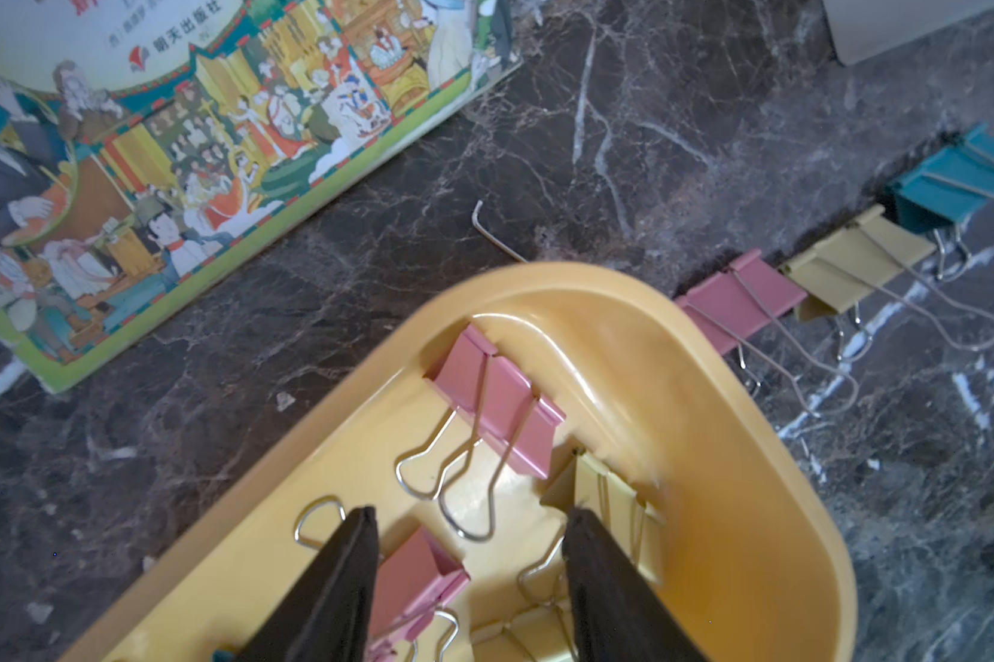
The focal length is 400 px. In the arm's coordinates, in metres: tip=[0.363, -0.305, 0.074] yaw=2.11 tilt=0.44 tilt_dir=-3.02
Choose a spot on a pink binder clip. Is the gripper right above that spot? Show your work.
Pink binder clip: pixel (749, 294)
Going straight down, the gripper lands at: (443, 437)
Gap right in the picture ≈ 0.118 m
Gap up in the picture ≈ 0.049 m
Picture right, in the arm's axes = (cos(yaw), sin(yaw)) = (cos(2.11), sin(2.11)) = (-0.513, 0.858)
Picture up, in the arm's axes = (-sin(yaw), cos(yaw)) = (-0.858, -0.513)
Move = gap right × picture right + gap up × picture up = 0.118 × (-0.513, 0.858) + 0.049 × (-0.858, -0.513) = (-0.103, 0.076) m
New position = tip + move = (0.363, -0.305) + (-0.103, 0.076) = (0.260, -0.229) m
Distance to move = √((-0.103)² + 0.076²) = 0.128 m
Lined up (within 0.02 m)? 0.128 ≥ 0.02, so no
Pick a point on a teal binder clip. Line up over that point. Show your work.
Teal binder clip: pixel (924, 195)
Going straight down, the gripper lands at: (443, 437)
Gap right in the picture ≈ 0.203 m
Gap up in the picture ≈ 0.088 m
Picture right, in the arm's axes = (cos(yaw), sin(yaw)) = (cos(2.11), sin(2.11)) = (-0.513, 0.858)
Picture up, in the arm's axes = (-sin(yaw), cos(yaw)) = (-0.858, -0.513)
Move = gap right × picture right + gap up × picture up = 0.203 × (-0.513, 0.858) + 0.088 × (-0.858, -0.513) = (-0.180, 0.129) m
New position = tip + move = (0.363, -0.305) + (-0.180, 0.129) = (0.183, -0.176) m
Distance to move = √((-0.180)² + 0.129²) = 0.221 m
Lined up already (within 0.02 m)? 0.221 ≥ 0.02, so no
